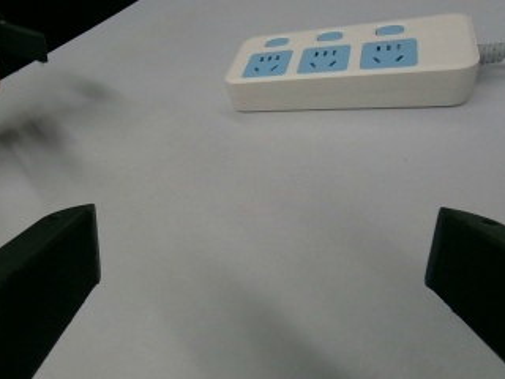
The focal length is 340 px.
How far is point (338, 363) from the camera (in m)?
0.147
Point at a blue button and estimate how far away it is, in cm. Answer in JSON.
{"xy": [393, 29], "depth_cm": 24.6}
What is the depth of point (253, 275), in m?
0.185
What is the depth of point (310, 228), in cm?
19.4
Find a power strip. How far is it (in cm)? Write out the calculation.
Pixel: (398, 63)
Opposite edges: (227, 72), (479, 58)
Size in pixels = sqrt((479 - 227)^2 + (72 - 58)^2) = 252 px
Actual size: about 16.5 cm
Depth = focal length * actual size / size in pixels = 340 * 16.5 / 252 = 22.3 cm
